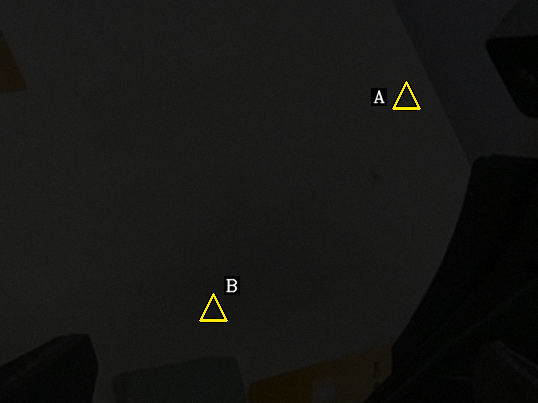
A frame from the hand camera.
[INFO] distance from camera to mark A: 734 mm.
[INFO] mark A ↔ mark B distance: 376 mm.
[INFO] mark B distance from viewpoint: 451 mm.
